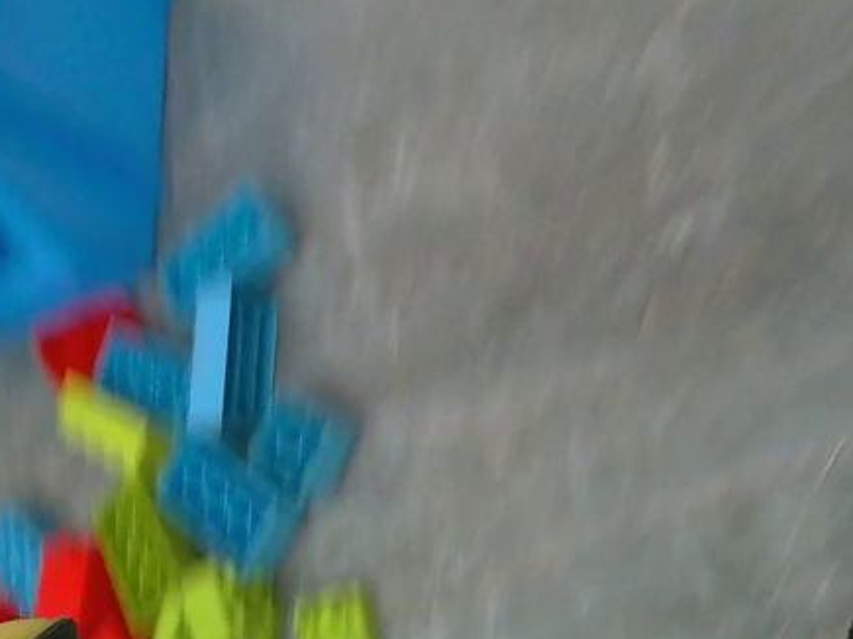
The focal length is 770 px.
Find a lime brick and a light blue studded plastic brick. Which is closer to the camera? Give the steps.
Lime brick: at (338, 636), depth ≈ 29.6 cm
Light blue studded plastic brick: at (246, 244), depth ≈ 34.8 cm
Compare the depths: 29.6 < 34.8
Closer to the camera: lime brick
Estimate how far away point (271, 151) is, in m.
0.380
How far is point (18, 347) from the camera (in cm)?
44.6
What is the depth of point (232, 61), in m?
0.408
